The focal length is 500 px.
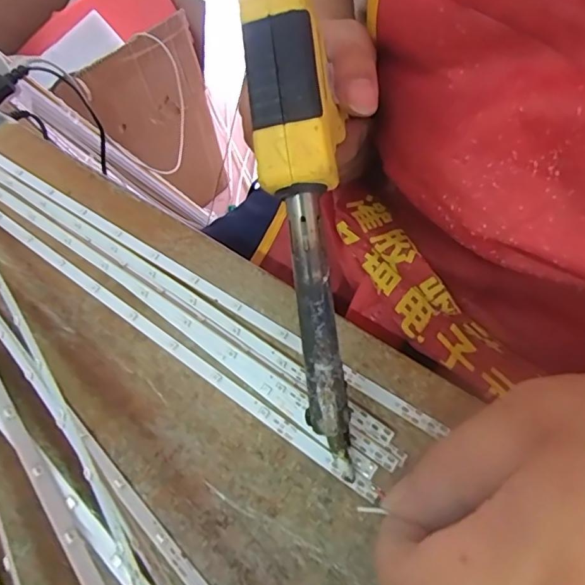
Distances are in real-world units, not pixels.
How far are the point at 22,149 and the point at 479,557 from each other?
303 millimetres

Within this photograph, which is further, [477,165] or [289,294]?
[289,294]

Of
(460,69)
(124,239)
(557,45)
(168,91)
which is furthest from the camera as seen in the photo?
(168,91)

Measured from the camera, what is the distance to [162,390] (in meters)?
0.219

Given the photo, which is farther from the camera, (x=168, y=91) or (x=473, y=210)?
(x=168, y=91)

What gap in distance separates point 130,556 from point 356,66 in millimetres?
204

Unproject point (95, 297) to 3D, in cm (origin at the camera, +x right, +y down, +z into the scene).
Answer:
(-9.3, 0.1, 24.0)

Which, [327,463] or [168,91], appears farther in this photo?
[168,91]

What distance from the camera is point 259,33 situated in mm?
174

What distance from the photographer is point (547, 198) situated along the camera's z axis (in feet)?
0.615

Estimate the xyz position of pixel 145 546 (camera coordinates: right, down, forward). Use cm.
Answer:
(-4.4, 7.4, 16.4)

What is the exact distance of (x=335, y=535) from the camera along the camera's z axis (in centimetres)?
19.1

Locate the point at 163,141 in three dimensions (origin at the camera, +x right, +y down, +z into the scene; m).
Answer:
(-0.250, -0.295, 0.934)

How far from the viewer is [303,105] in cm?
17.1

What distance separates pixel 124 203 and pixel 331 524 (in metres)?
0.184

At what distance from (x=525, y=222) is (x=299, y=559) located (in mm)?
148

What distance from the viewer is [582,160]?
17.2cm

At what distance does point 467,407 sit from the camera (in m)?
0.206

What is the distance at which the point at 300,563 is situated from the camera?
0.188 metres

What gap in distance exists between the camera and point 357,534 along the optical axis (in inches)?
7.52

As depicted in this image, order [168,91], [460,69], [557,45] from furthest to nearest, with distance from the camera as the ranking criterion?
1. [168,91]
2. [460,69]
3. [557,45]

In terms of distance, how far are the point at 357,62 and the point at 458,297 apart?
129mm

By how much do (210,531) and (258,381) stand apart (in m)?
0.055
